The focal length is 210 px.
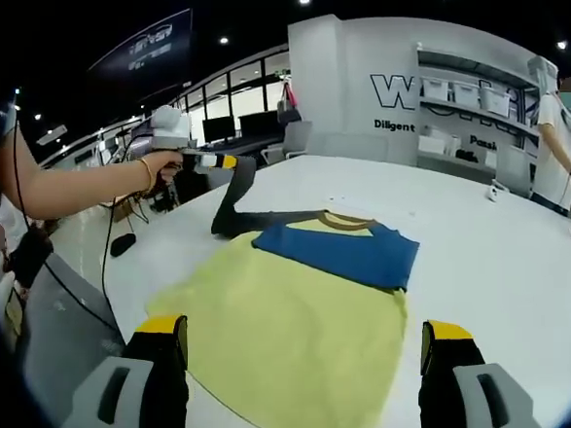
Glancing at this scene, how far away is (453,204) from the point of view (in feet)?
1.590

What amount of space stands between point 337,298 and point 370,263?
0.309 ft

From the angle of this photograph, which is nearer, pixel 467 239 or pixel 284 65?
pixel 467 239

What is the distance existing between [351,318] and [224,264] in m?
0.239

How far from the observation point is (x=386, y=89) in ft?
6.545

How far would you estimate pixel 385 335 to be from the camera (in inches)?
7.68

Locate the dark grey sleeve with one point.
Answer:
[232,200]

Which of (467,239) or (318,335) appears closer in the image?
(318,335)

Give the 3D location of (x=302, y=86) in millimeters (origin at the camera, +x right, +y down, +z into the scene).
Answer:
(189, -1723, 2360)

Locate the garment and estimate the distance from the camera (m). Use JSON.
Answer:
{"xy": [300, 325], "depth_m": 0.230}

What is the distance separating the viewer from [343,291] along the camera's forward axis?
273 mm

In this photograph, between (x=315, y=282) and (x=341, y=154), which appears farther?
(x=341, y=154)

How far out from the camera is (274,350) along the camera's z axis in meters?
0.200

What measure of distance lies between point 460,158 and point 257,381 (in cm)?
222.8

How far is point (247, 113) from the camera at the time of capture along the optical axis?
3788 mm

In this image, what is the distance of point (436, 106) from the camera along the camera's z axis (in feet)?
5.558

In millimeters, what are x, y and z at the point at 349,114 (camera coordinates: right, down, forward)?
(823, -1339, 2398)

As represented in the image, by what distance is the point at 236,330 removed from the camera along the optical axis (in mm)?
231

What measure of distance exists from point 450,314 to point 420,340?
0.231ft
